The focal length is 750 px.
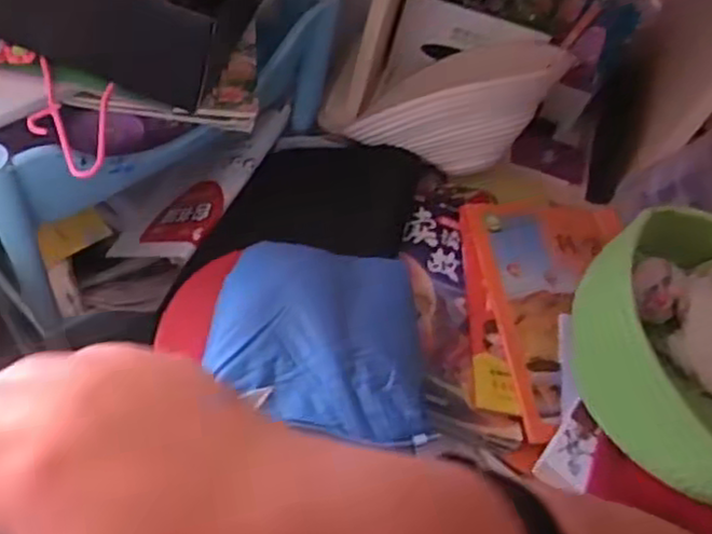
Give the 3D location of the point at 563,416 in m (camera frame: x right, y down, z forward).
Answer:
(0.182, 0.133, 0.719)

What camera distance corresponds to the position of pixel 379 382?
2.125 feet

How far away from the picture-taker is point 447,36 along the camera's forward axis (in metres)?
0.875

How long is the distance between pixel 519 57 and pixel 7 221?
1.839 feet

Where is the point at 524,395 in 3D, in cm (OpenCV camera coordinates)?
(15.2, 11.7, 73.4)

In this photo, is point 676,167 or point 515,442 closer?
point 515,442

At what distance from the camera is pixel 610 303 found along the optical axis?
66.5cm

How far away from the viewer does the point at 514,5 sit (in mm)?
852

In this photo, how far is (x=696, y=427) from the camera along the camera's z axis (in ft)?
2.004

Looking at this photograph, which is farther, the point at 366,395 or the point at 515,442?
the point at 515,442

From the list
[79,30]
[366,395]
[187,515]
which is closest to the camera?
[187,515]

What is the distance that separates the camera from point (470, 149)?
0.834m

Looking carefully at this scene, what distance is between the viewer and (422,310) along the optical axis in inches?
30.12

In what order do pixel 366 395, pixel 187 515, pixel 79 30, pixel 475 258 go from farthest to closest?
pixel 475 258
pixel 79 30
pixel 366 395
pixel 187 515

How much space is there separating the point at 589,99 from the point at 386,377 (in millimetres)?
461

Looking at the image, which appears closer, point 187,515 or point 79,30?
point 187,515

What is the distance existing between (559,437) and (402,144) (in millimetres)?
333

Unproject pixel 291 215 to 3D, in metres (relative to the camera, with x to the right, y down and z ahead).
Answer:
(-0.076, -0.060, 0.854)

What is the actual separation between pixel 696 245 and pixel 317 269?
1.096ft

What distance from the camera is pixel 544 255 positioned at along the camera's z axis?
828 millimetres

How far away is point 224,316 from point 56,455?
44.9cm

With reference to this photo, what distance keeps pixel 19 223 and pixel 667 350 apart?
1.941ft

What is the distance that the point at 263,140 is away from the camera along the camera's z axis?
0.870 m
